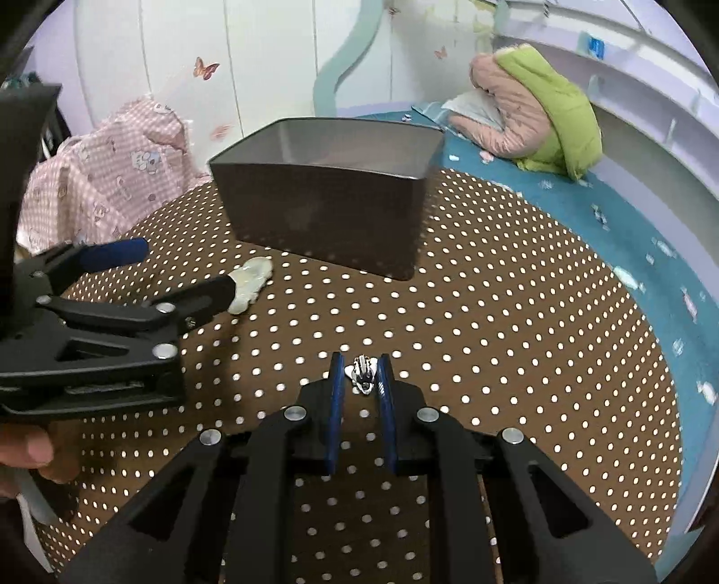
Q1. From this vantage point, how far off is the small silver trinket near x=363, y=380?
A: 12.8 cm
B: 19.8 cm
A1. A: 12.8 cm

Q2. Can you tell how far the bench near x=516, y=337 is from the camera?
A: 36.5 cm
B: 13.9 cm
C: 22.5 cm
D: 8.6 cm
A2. B: 13.9 cm

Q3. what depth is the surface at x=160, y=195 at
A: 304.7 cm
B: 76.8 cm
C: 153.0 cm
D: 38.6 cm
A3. B: 76.8 cm

